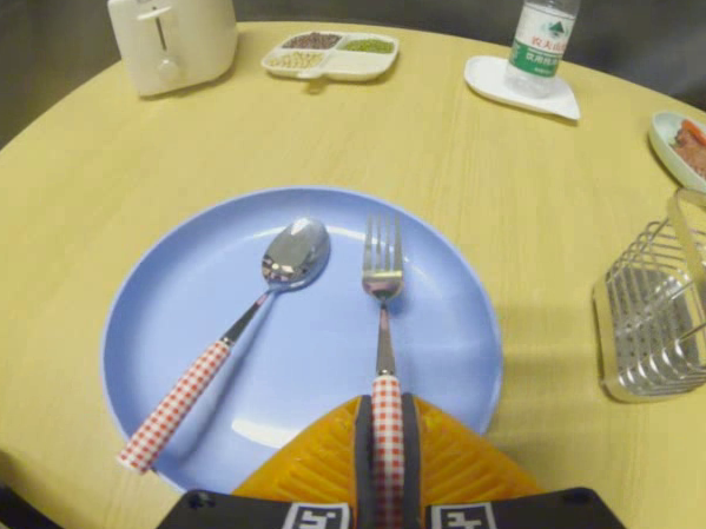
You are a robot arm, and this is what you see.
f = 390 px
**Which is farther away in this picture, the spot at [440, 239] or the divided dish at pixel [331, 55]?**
the divided dish at pixel [331, 55]

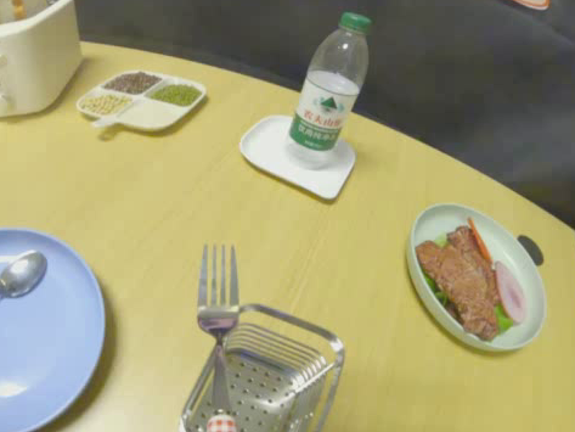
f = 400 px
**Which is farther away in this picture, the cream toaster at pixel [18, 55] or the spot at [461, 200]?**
the spot at [461, 200]

